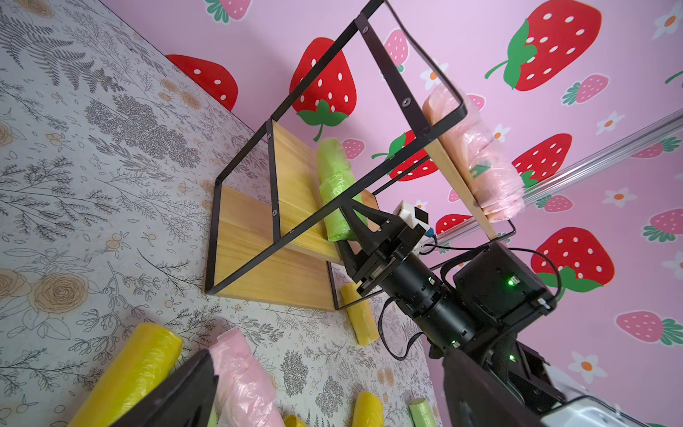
Prompt: Looking at this photo, what's the depth of the point at [193, 385]?
A) 68 millimetres B) 99 millimetres
Response: A)

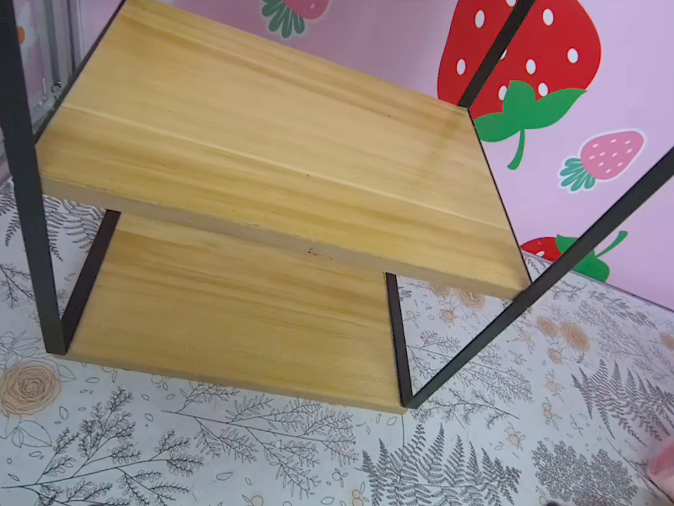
Prompt: Looking at this photo, what's the depth of the point at [365, 213]?
A) 266 millimetres B) 511 millimetres C) 983 millimetres
Response: A)

